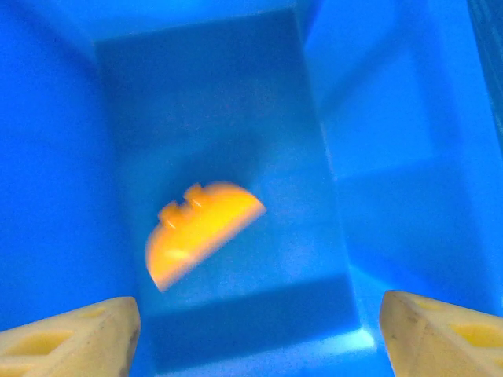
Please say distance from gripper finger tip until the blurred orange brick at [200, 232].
0.066 m
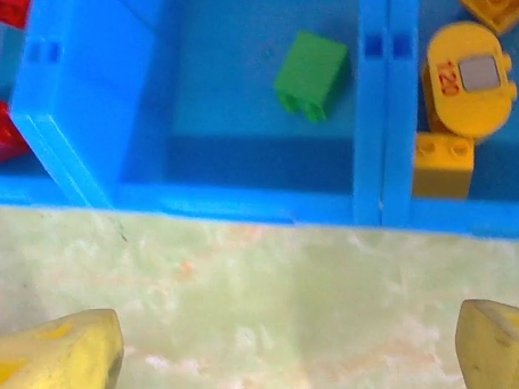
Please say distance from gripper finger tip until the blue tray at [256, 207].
0.132 m
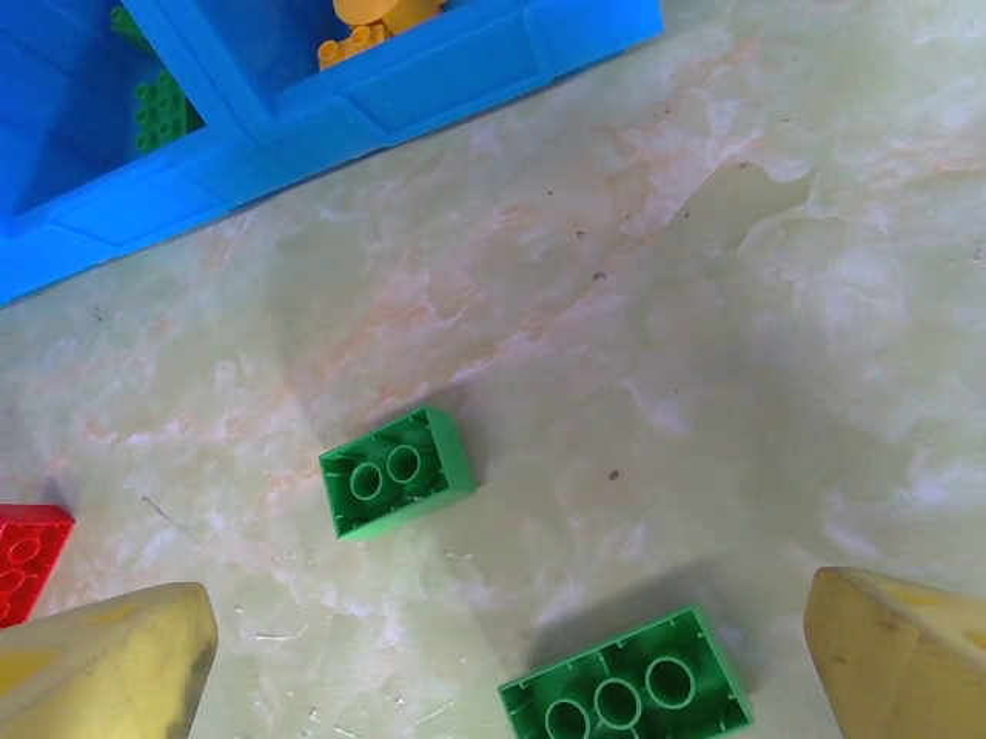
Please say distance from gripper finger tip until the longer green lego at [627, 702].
0.102 m
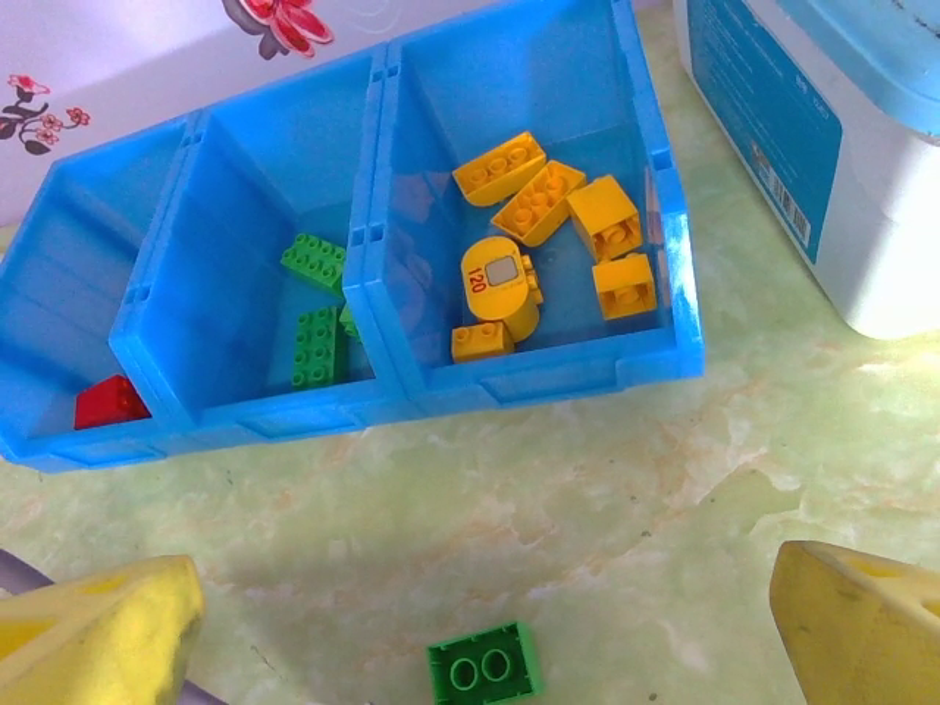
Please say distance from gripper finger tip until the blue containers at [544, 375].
0.206 m
